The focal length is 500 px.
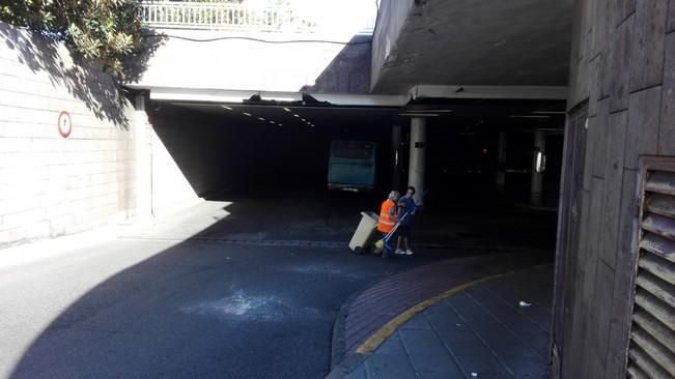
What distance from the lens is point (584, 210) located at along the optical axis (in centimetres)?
363

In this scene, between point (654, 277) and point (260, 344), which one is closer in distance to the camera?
point (654, 277)

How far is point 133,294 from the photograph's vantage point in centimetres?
766

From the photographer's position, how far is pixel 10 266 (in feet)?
29.6

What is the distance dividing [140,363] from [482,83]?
9.67 meters

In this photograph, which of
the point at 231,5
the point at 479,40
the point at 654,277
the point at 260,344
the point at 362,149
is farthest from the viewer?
the point at 362,149

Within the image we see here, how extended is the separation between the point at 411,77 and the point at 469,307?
576 cm

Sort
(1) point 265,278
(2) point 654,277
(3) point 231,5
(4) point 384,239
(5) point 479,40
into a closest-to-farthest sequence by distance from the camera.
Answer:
(2) point 654,277 < (5) point 479,40 < (1) point 265,278 < (4) point 384,239 < (3) point 231,5

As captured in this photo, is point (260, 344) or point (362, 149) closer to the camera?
point (260, 344)

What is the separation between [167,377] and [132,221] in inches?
430

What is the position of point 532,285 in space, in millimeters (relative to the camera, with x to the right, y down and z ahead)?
(3264, 1606, 8391)

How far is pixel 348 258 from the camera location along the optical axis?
10.9m

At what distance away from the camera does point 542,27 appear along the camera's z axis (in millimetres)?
6434

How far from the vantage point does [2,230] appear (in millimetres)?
9695

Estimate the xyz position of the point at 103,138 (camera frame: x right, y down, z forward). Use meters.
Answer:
(-6.28, -1.38, 13.44)

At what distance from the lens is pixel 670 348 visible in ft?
7.01

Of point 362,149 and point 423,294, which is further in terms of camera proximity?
point 362,149

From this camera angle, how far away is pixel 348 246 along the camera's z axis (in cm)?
1210

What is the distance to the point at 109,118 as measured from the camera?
13.8 m

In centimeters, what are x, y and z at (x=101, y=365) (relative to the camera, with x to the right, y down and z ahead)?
(-243, 181, 516)

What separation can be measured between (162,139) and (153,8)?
4376mm

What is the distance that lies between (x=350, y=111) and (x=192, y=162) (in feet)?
22.9

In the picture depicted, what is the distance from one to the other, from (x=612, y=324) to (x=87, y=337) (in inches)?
218
